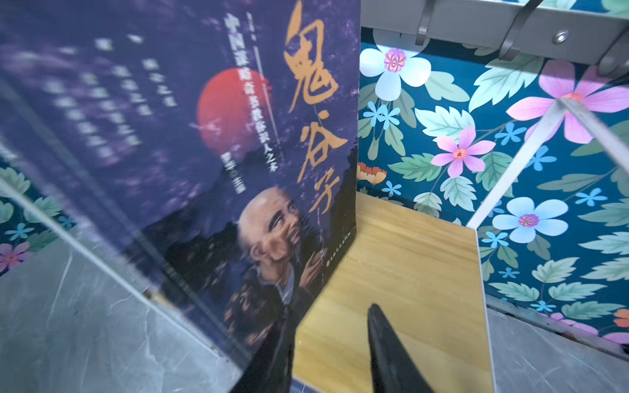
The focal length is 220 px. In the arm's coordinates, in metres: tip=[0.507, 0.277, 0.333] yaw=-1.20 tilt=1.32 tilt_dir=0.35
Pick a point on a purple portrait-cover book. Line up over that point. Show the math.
Purple portrait-cover book: at (180, 113)
Where the gripper would land: (316, 376)
Gap right in the picture ≈ -0.058 m
Gap up in the picture ≈ 0.042 m
Picture right, in the arm's axes = (cos(yaw), sin(yaw)) = (cos(-1.20), sin(-1.20)) = (0.362, -0.932)
Picture up, in the arm's axes = (-sin(yaw), cos(yaw)) = (0.932, 0.362)
Move = gap right × picture right + gap up × picture up = -0.058 × (0.362, -0.932) + 0.042 × (0.932, 0.362) = (0.018, 0.069) m
Target = tip + move = (0.507, 0.277) + (0.018, 0.069) = (0.525, 0.346) m
Length of the move = √(0.018² + 0.069²) = 0.071 m
Lined up already (within 0.02 m)? 0.071 ≥ 0.02, so no
